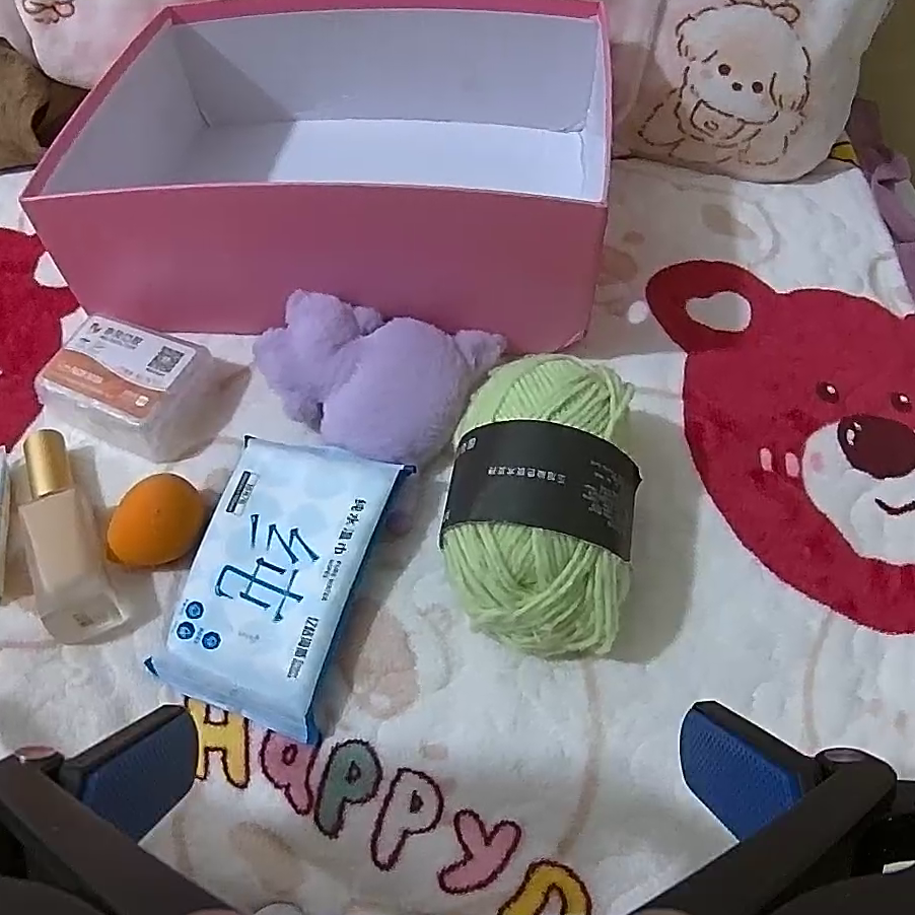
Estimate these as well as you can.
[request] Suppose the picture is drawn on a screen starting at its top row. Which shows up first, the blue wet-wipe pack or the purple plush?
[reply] The purple plush.
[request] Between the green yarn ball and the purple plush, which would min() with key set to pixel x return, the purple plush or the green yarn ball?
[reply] The purple plush.
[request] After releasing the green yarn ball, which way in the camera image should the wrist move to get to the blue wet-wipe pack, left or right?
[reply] Left.
